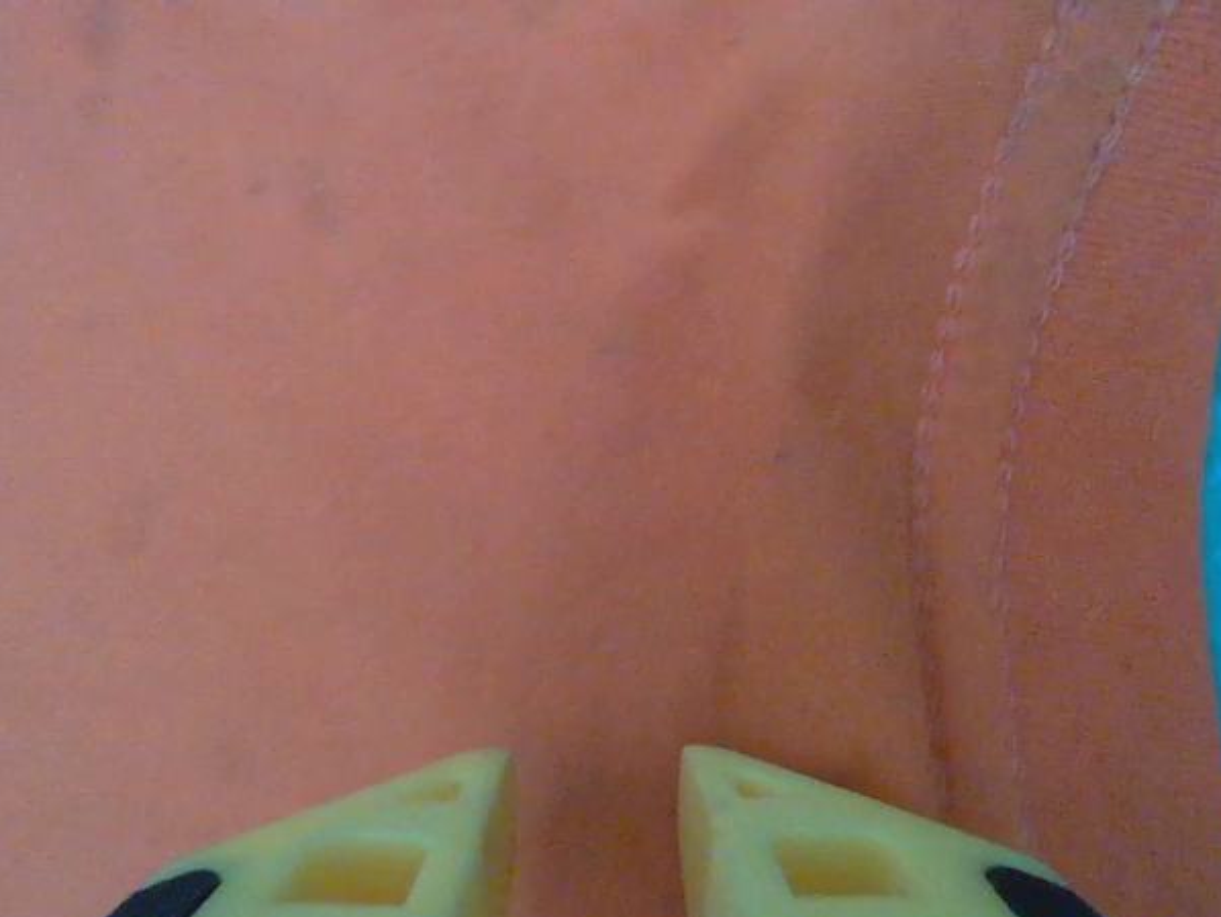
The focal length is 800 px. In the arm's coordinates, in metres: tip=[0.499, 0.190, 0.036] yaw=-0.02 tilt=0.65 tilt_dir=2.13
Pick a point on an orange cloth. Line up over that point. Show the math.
Orange cloth: pixel (582, 387)
Going straight down, the gripper lands at: (628, 762)
Offset right in the picture ≈ -0.006 m
Offset up in the picture ≈ 0.050 m
Picture right, in the arm's axes = (cos(yaw), sin(yaw)) = (cos(-0.02), sin(-0.02)) = (1.000, -0.020)
Picture up, in the arm's axes = (-sin(yaw), cos(yaw)) = (0.020, 1.000)
Move = offset right · picture right + offset up · picture up = -0.006 · (1.000, -0.020) + 0.050 · (0.020, 1.000) = (-0.005, 0.050) m
New position = tip + move = (0.499, 0.190) + (-0.005, 0.050) = (0.494, 0.240) m
Length of the move = √((-0.005)² + 0.050²) = 0.050 m
Lined up to begin with (within 0.02 m)? 0.050 ≥ 0.02, so no
